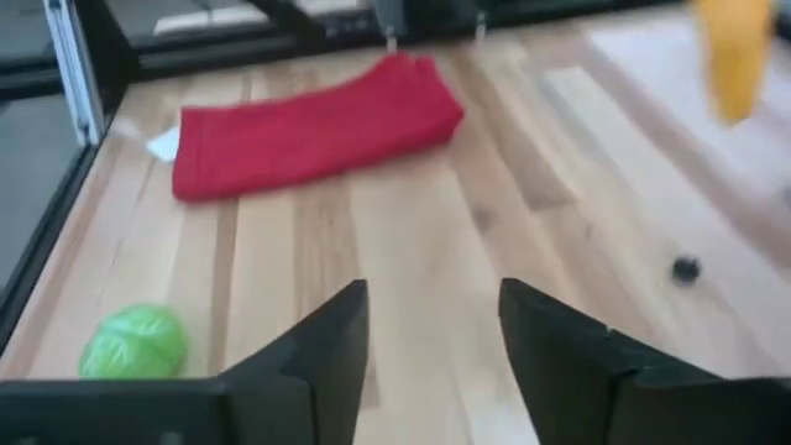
Along the approach vector, what's the offset from the TCP to the tiny dark ball? Round it.
about 13 centimeters

how much to nudge the hand left or right for the tiny dark ball
Round it.
right 17 centimeters

